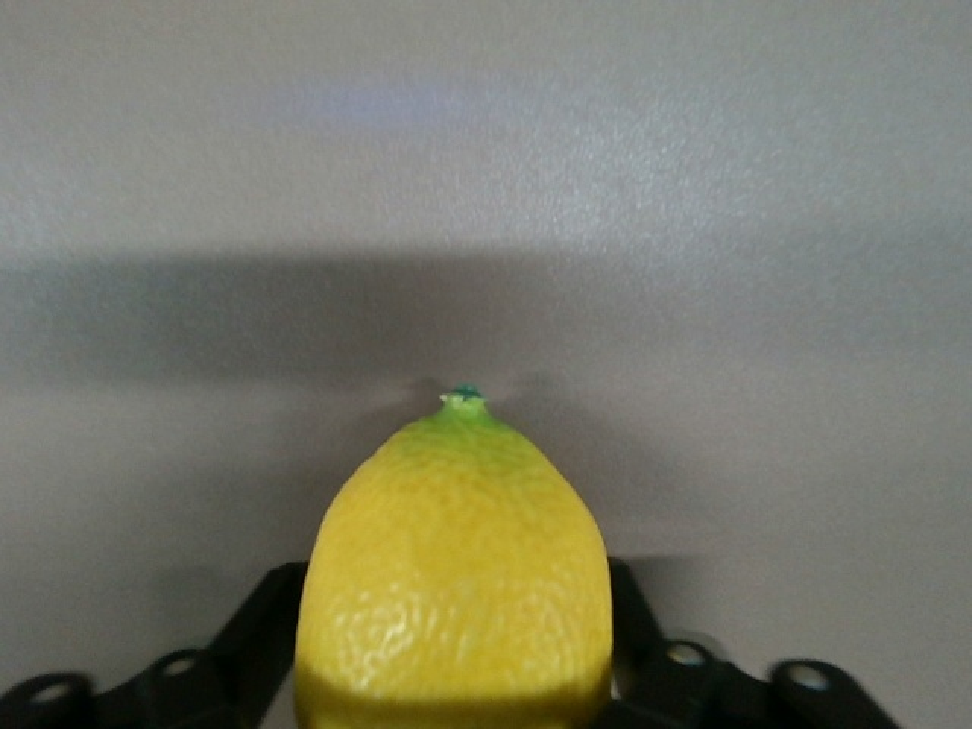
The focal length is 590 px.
(1) From fingertips to the lemon @ column 456, row 571, what's the distance? I need it in cm.
Solution: Close to 6.9 cm.
